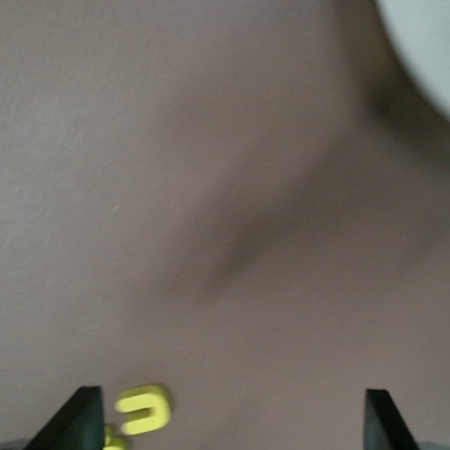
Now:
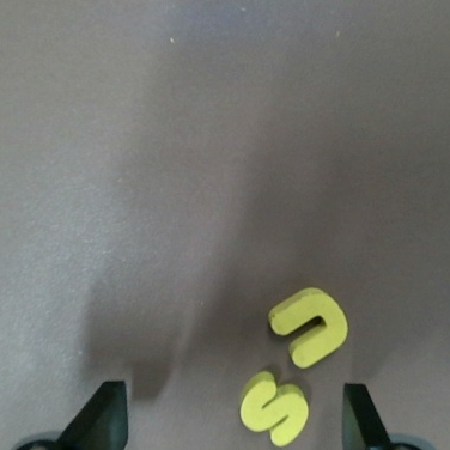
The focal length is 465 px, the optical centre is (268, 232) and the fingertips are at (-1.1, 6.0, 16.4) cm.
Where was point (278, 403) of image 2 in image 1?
out of view
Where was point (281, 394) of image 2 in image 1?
[110, 444]
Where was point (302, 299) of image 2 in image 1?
[144, 394]
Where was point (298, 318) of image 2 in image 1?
[136, 405]
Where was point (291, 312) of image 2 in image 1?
[133, 400]
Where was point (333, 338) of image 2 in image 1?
[155, 422]
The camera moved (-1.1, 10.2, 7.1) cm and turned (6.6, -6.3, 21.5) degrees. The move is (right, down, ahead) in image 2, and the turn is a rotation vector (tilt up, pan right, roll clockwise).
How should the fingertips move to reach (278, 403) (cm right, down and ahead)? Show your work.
Match in image 1: out of view, so can't triangulate
Depth ≈ 16.5 cm
Right of the camera = (x - centre x) × depth / focal length = (278 - 268) × 16.5 / 465 = 0.4 cm
Down from the camera = (y - centre y) × depth / focal length = (403 - 232) × 16.5 / 465 = 6.1 cm
From the fingertips = (right, down, depth) - fingertips = (0.4, 6.1, 16.5) - (-1.1, 6.0, 16.4) = (1.5, 0.1, 0.1) cm
Is that point where the fingertips would close? yes
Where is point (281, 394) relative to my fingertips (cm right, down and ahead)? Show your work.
Match in image 1: (110, 444)
Lens distortion: small
Corrected for the turn = (110, 444) rotated by (-6.6, 6.3, -21.5) degrees = (257, 543)
Parallax in y = 543 - 394 = 149 px
Pixels from centre = 543 - 232 = 311 px
Depth = (focal length × move down - pixels from centre × move ahead) / parallax = (465 × 10.2 - 311 × 7.1) / 149 = (4743 - 2208.1) / 149 = 2534.9 / 149 = 17.0 cm
Right of the camera = (x - centre x) × depth / focal length = (281 - 268) × 17.0 / 465 = 0.5 cm
Down from the camera = (y - centre y) × depth / focal length = (394 - 232) × 17.0 / 465 = 5.9 cm
From the fingertips = (right, down, depth) - fingertips = (0.5, 5.9, 17.0) - (-1.1, 6.0, 16.4) = (1.6, -0.1, 0.6) cm
Is that point where the fingertips would close? maybe
